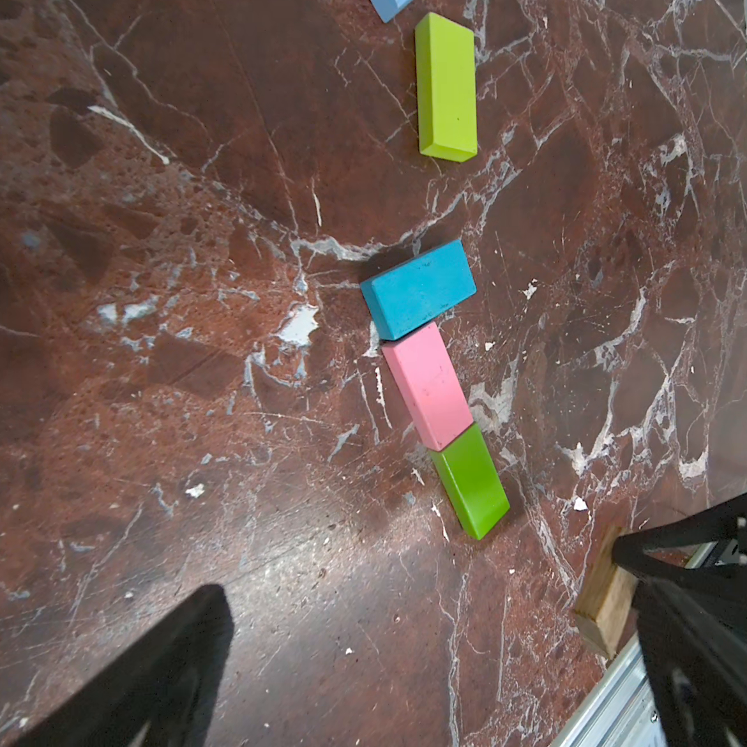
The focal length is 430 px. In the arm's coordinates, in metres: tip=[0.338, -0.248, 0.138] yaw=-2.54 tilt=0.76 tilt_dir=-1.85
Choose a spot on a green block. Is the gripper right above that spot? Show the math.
Green block: pixel (444, 40)
Going straight down, the gripper lands at: (274, 476)
Gap right in the picture ≈ 0.081 m
Gap up in the picture ≈ 0.204 m
Picture right, in the arm's axes = (cos(yaw), sin(yaw)) = (cos(-2.54), sin(-2.54)) = (-0.824, -0.566)
Picture up, in the arm's axes = (-sin(yaw), cos(yaw)) = (0.566, -0.824)
Move = gap right · picture right + gap up · picture up = 0.081 · (-0.824, -0.566) + 0.204 · (0.566, -0.824) = (0.049, -0.214) m
New position = tip + move = (0.338, -0.248) + (0.049, -0.214) = (0.387, -0.462) m
Length of the move = √(0.049² + (-0.214)²) = 0.220 m
Lined up (within 0.02 m)? 0.220 ≥ 0.02, so no
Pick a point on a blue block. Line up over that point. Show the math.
Blue block: pixel (422, 288)
Going straight down, the gripper lands at: (274, 476)
Gap right in the picture ≈ 0.070 m
Gap up in the picture ≈ 0.084 m
Picture right, in the arm's axes = (cos(yaw), sin(yaw)) = (cos(-2.54), sin(-2.54)) = (-0.824, -0.566)
Picture up, in the arm's axes = (-sin(yaw), cos(yaw)) = (0.566, -0.824)
Move = gap right · picture right + gap up · picture up = 0.070 · (-0.824, -0.566) + 0.084 · (0.566, -0.824) = (-0.010, -0.109) m
New position = tip + move = (0.338, -0.248) + (-0.010, -0.109) = (0.328, -0.357) m
Length of the move = √((-0.010)² + (-0.109)²) = 0.109 m
Lined up before moving (within 0.02 m)? 0.109 ≥ 0.02, so no
